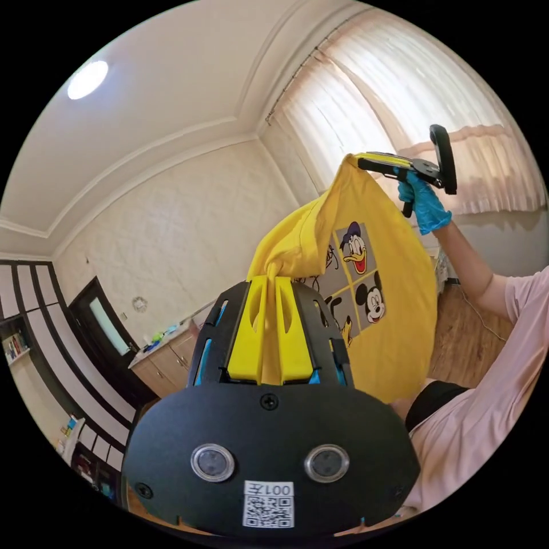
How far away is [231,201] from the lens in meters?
2.426

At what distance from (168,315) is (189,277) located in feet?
2.326

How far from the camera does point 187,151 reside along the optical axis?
194.8 cm

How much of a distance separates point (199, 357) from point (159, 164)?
3.154 m

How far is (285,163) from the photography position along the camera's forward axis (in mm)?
2477

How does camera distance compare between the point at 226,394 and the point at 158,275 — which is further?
the point at 158,275

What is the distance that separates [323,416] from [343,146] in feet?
7.816

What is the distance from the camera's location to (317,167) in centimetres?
203.4

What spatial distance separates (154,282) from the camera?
2.053 metres

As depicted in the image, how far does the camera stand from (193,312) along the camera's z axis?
233.1 centimetres

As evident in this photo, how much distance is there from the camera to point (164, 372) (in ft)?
5.790

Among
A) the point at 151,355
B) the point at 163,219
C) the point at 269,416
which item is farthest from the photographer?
the point at 163,219

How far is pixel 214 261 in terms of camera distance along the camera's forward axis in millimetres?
2404

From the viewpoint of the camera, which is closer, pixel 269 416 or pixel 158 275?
pixel 269 416

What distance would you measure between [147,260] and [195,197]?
124.6 cm

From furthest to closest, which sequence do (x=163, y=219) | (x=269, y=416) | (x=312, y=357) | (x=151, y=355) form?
(x=163, y=219)
(x=151, y=355)
(x=312, y=357)
(x=269, y=416)

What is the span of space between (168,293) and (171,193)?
157.4 cm

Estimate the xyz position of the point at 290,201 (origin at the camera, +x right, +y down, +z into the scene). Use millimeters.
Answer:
(256, -1469, 2872)

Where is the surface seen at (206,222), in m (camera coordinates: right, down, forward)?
(-1.100, -0.864, 2.301)

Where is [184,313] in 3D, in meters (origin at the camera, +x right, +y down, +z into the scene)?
(-1.469, 0.558, 2.275)

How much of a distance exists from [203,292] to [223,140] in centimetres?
268.8

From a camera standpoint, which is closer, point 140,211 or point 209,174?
point 140,211

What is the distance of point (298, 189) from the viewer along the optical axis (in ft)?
8.818
